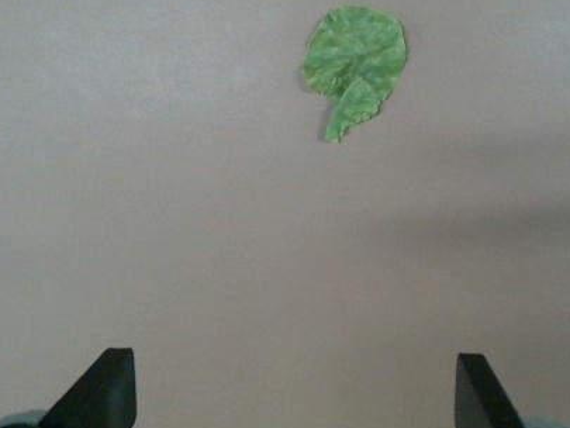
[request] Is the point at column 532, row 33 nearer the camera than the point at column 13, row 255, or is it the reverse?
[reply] point at column 532, row 33
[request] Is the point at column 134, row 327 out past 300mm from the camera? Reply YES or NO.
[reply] YES.
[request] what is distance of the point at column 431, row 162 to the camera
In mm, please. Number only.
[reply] 601
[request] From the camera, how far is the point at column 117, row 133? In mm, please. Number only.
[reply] 622
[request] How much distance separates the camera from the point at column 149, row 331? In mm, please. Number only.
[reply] 674
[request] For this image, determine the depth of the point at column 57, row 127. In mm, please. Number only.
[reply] 626
